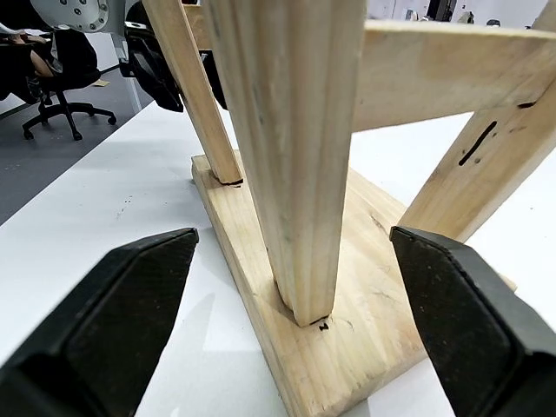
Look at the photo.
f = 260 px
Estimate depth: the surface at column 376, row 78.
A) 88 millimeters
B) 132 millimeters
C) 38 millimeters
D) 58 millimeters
D)
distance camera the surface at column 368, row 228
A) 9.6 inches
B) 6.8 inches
B)
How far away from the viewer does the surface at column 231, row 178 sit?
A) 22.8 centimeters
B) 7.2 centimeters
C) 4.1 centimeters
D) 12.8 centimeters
A)
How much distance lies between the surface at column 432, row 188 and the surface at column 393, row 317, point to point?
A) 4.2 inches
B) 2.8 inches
B)
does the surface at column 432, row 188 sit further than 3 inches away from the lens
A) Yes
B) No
A)
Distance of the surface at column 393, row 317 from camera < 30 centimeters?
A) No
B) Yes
B)
